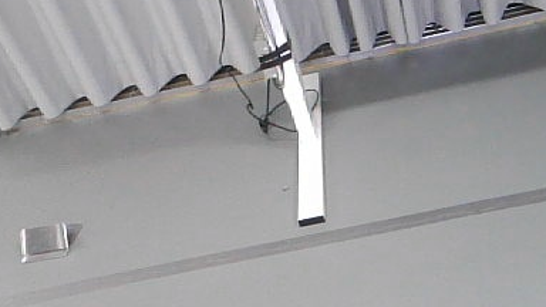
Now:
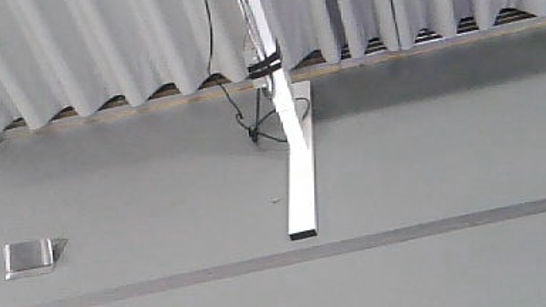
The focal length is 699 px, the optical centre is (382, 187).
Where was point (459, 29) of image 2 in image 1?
[467, 23]
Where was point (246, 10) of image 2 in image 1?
[258, 1]
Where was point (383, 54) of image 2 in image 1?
[391, 47]
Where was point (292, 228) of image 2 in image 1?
[301, 214]
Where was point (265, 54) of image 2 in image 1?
[276, 45]
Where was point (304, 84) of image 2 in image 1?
[314, 76]
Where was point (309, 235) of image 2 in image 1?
[318, 221]
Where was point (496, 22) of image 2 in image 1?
[504, 16]
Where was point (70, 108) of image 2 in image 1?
[84, 98]
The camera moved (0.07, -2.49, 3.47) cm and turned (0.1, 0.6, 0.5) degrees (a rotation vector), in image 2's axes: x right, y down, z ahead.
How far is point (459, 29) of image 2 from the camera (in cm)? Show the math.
In image 1: (467, 23)
Lens distortion: small
Without the rotation = (467, 23) rotated by (-0.1, -0.6, -0.5) degrees = (458, 24)
Shift in y = 24 - 29 = -5 px, too small to triangulate
Depth by eye ≈ 211.0 cm
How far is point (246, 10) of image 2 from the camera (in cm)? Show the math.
In image 1: (258, 1)
Lens distortion: small
Without the rotation = (258, 1) rotated by (-0.1, -0.6, -0.5) degrees = (249, 3)
Shift in y = 3 - 10 = -7 px, too small to triangulate
Depth by eye ≈ 152.8 cm
